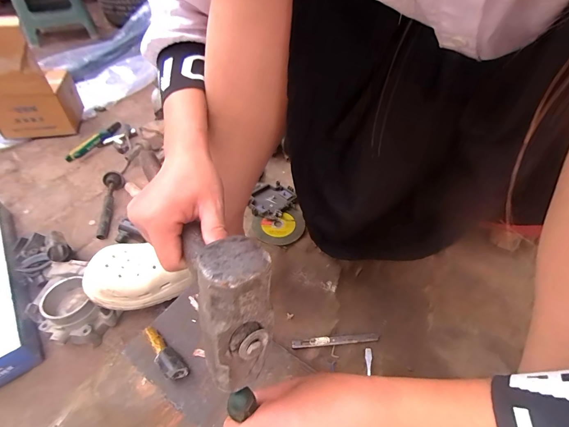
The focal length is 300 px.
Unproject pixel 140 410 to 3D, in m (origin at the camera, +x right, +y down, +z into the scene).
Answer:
(-0.179, 0.246, 0.379)

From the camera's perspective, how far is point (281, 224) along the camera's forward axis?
600 mm

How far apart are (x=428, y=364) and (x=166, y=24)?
1.712ft

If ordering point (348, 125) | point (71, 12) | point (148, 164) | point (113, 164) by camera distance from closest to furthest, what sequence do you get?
point (348, 125)
point (148, 164)
point (113, 164)
point (71, 12)

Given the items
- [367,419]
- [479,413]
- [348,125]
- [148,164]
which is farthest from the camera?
[148,164]

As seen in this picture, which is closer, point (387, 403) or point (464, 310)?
point (387, 403)

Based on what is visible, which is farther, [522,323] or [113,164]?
[113,164]

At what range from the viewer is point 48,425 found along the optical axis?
0.368 m

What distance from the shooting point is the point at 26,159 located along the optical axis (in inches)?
30.20

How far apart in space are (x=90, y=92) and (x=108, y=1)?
41.65 inches

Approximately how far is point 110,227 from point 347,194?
0.479 metres

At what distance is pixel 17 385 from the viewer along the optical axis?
1.329 ft

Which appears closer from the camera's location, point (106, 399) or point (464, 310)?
point (106, 399)

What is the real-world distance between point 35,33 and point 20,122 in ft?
2.761

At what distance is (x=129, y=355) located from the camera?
365 mm

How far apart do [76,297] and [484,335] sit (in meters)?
0.598

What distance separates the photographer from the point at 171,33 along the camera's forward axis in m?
0.316

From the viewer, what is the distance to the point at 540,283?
22.0 centimetres

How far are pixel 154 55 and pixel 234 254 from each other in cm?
27.8

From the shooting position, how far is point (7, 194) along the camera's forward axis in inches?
26.30

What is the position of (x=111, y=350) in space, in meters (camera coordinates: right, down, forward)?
(-0.247, 0.196, 0.434)

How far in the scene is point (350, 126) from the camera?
1.101 ft

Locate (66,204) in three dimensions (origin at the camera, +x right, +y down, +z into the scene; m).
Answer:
(-0.465, -0.019, 0.649)
